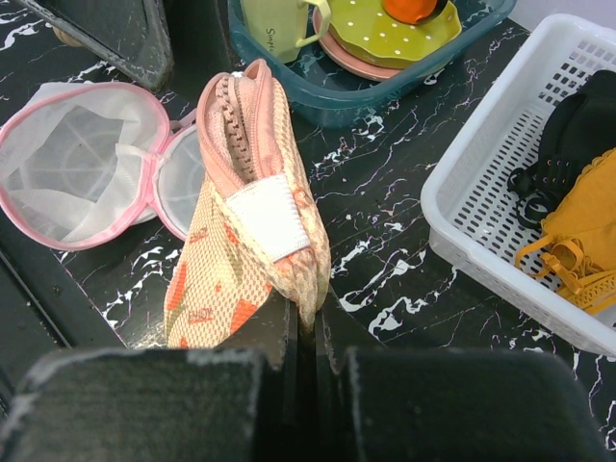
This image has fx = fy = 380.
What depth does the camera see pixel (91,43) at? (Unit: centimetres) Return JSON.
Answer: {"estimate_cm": 13.7}
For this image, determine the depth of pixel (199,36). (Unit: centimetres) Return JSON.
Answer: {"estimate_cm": 18.2}
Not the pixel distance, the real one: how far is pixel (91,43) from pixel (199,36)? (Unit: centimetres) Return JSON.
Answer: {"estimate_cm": 5.9}
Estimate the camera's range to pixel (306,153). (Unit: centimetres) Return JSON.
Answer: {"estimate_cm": 45.6}
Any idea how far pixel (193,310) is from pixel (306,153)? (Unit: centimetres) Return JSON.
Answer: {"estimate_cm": 29.9}
